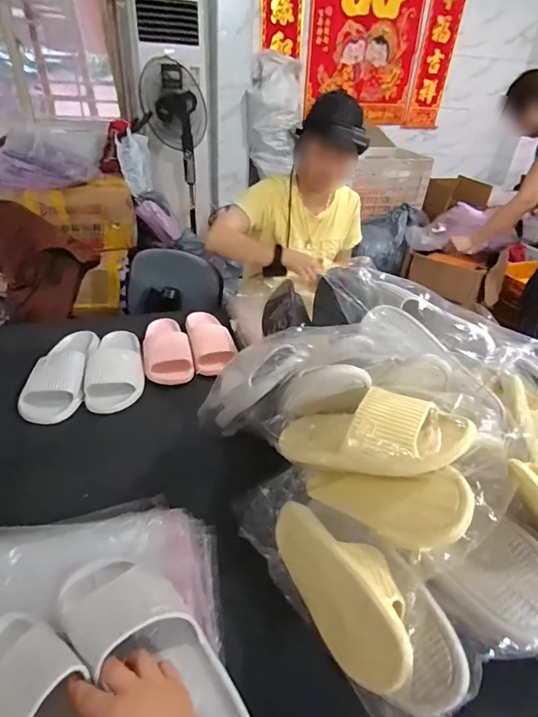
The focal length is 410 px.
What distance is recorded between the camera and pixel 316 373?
1.795ft

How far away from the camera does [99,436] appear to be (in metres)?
0.784

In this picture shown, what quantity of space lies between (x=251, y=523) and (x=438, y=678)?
29.6 cm

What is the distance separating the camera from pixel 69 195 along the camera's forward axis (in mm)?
2184

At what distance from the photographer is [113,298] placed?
2299 millimetres

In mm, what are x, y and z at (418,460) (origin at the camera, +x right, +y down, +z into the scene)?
(170, 115, 467)

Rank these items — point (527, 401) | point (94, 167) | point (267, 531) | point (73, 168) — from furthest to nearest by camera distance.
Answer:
point (94, 167) > point (73, 168) > point (267, 531) > point (527, 401)

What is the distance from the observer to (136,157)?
2451 millimetres

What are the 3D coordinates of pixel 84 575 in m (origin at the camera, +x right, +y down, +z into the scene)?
(-0.220, 0.258, 0.489)

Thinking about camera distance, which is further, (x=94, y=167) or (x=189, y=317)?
(x=94, y=167)

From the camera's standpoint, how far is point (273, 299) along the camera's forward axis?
907mm

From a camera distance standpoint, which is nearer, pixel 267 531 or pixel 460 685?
pixel 460 685

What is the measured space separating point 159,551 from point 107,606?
3.83 inches

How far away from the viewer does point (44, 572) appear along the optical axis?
1.611ft

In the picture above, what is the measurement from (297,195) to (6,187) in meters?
1.588

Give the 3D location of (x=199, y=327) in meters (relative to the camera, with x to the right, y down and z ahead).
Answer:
(-0.166, -0.074, 0.984)

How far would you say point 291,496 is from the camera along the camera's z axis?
59.3 cm

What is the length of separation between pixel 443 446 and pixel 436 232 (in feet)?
6.233

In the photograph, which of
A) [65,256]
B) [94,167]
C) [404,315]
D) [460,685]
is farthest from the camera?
[94,167]

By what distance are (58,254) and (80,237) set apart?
40.02 inches

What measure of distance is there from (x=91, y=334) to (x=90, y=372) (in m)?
0.165

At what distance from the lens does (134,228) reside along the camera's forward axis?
250.5 cm

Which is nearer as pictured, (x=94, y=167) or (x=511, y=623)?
(x=511, y=623)
